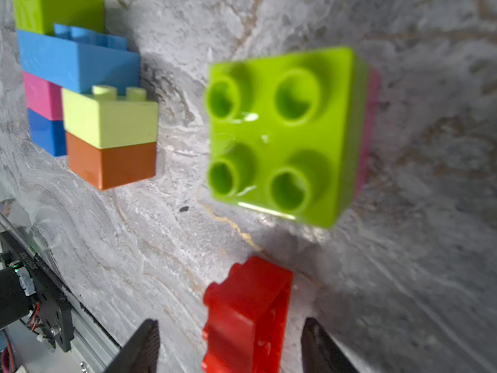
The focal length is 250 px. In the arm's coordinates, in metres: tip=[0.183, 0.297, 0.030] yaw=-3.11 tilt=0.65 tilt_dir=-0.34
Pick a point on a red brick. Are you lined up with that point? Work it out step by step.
Red brick: at (248, 300)
Where the gripper would land if lowered vertically: (233, 334)
Error right in the image: about 0.007 m
Error up in the image: about 0.016 m
Image right, in the arm's axes = (cos(yaw), sin(yaw)) = (cos(-3.11), sin(-3.11)) = (-1.000, -0.032)
Image up, in the arm's axes = (-sin(yaw), cos(yaw)) = (0.032, -1.000)
Move = error right * image right + error up * image up = 0.007 * (-1.000, -0.032) + 0.016 * (0.032, -1.000) = (-0.006, -0.016) m
New position = tip + move = (0.183, 0.297) + (-0.006, -0.016) = (0.177, 0.281) m
Length of the move = sqrt((-0.006)^2 + (-0.016)^2) = 0.017 m
Lined up (within 0.02 m)? 0.017 < 0.02, so yes
